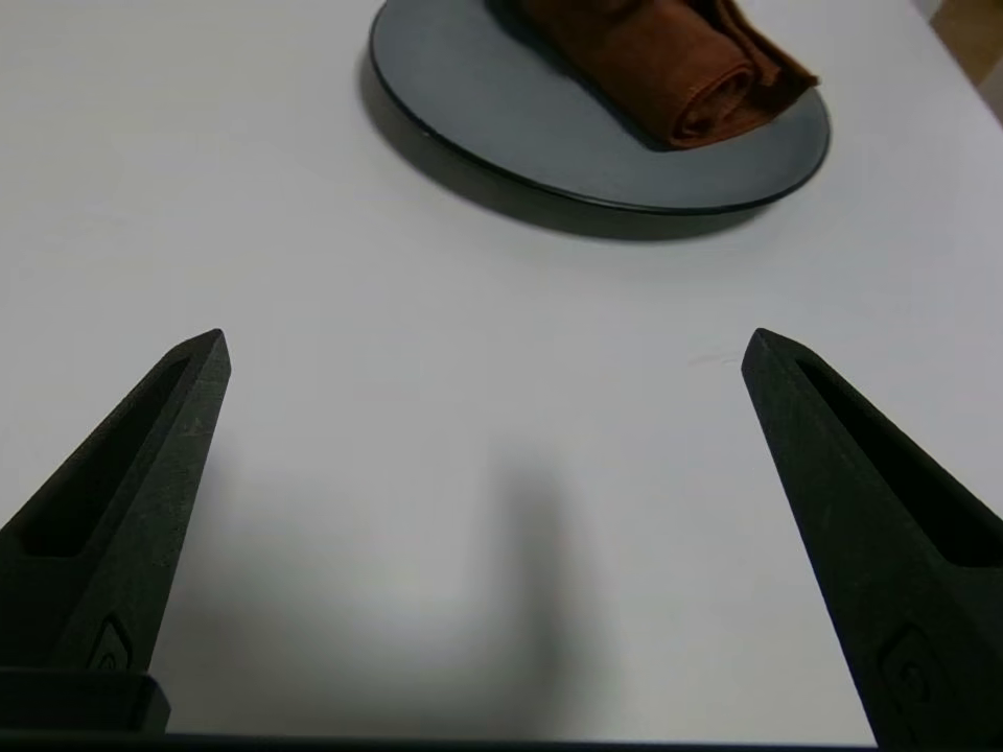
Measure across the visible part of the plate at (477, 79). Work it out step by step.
Actual size ≈ 21.2 cm
Edge pixels: (370, 48), (809, 179)
Apparent size = √((809 − 370)² + (179 − 48)²) = 458 px
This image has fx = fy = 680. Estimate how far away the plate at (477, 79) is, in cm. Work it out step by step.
Depth = focal length × actual size ÷ apparent size = 680 × 21.2 ÷ 458 = 31.5 cm
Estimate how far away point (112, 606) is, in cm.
8.1
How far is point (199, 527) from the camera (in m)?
0.190
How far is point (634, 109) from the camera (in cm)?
33.8
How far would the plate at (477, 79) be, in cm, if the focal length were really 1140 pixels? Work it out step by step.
Depth = focal length × actual size ÷ apparent size = 1140 × 21.2 ÷ 458 = 52.8 cm
